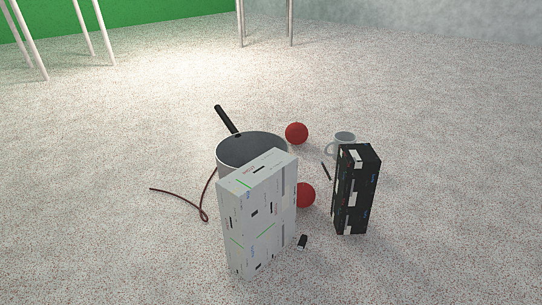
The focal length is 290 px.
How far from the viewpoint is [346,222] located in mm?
657

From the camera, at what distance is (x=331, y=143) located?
2.960ft

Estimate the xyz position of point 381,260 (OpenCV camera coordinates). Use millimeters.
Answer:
(233, 228, 619)

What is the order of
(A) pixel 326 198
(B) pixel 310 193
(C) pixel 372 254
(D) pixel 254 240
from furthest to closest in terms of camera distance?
(A) pixel 326 198 → (B) pixel 310 193 → (C) pixel 372 254 → (D) pixel 254 240

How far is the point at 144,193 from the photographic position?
81.7cm

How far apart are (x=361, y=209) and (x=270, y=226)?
20.8cm

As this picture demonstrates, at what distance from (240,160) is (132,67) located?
1.358m

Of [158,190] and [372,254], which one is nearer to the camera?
[372,254]

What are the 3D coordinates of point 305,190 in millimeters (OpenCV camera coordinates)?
(85, 94, 727)

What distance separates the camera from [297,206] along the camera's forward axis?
742 millimetres

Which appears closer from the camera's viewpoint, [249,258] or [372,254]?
[249,258]

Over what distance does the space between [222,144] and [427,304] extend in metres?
0.599

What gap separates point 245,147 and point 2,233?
2.077 ft

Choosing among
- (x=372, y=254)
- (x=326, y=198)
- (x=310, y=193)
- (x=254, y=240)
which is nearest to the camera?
(x=254, y=240)

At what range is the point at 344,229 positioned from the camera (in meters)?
0.668

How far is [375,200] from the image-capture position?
77.5cm

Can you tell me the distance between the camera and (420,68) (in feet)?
5.694

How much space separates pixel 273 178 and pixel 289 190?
0.074 meters

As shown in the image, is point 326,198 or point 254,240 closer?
point 254,240

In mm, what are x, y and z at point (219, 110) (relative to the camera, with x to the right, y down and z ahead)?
(-167, -136, 948)

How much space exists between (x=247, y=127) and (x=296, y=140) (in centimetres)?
24.3

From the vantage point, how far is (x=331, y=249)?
0.646 metres

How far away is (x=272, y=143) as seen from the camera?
87.3 cm
